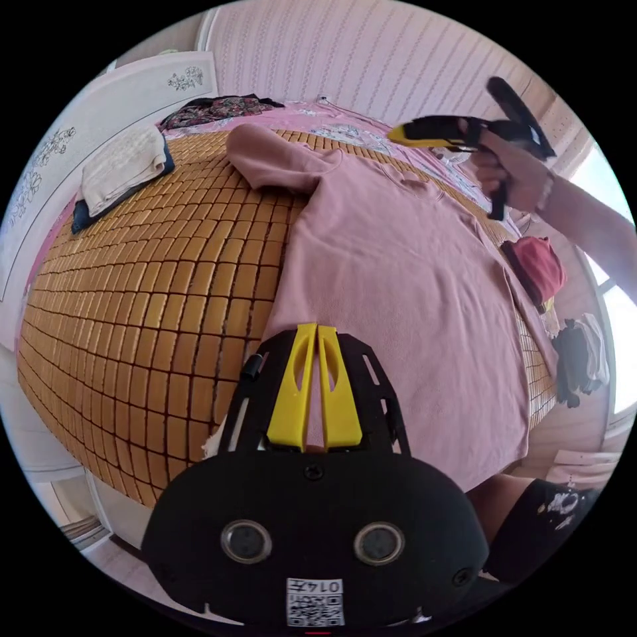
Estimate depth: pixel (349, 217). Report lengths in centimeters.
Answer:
26.0
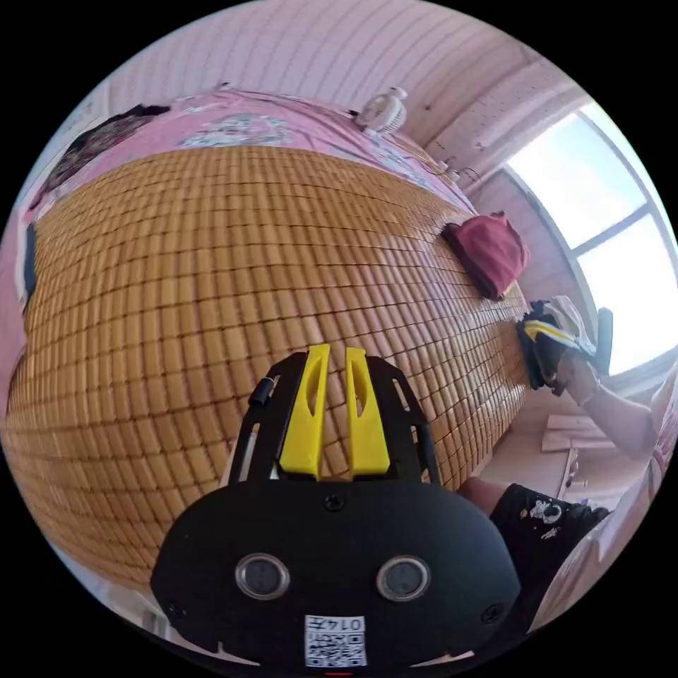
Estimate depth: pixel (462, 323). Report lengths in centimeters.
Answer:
43.9
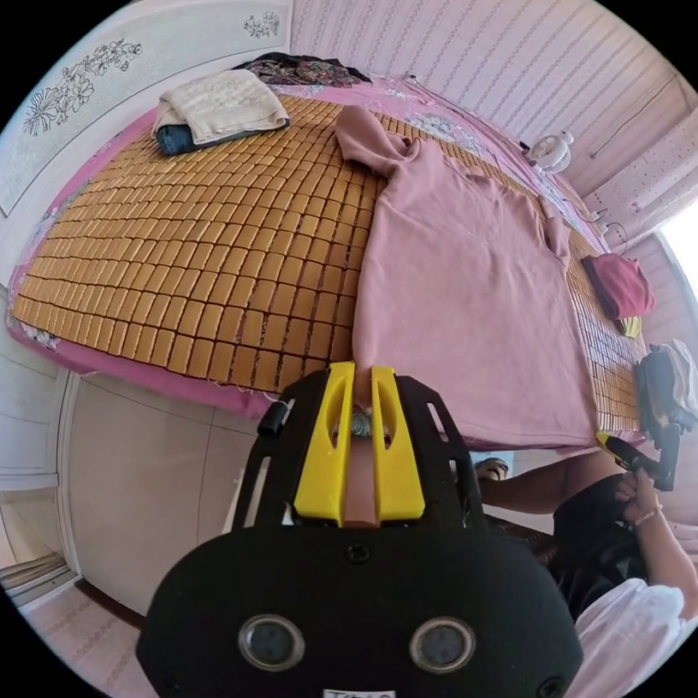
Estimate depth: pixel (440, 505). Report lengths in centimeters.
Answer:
5.6
